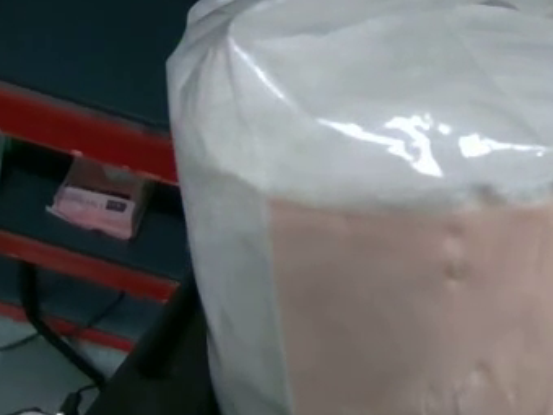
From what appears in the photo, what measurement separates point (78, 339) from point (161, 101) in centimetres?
86.9

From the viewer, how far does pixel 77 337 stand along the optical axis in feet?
3.789

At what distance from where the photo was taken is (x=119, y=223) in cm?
79.5

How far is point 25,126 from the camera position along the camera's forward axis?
0.457 m

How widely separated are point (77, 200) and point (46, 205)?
0.197 feet

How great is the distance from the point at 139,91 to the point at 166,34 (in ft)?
0.196

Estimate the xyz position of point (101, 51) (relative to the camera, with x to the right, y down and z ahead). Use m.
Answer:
(-0.134, -0.121, 0.453)

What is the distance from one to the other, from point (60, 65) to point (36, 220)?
43.4cm

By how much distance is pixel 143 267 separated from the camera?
786mm

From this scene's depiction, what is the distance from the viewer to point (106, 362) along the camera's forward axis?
46.15 inches

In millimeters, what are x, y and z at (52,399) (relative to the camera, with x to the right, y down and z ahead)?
(-467, 409, 1191)

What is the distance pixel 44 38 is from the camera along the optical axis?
459 mm

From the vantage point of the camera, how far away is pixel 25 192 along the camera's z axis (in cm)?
84.5

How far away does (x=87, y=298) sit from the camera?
1137mm

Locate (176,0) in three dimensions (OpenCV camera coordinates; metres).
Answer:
(-0.081, -0.172, 0.477)

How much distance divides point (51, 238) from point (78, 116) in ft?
1.392

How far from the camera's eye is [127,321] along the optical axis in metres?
1.116
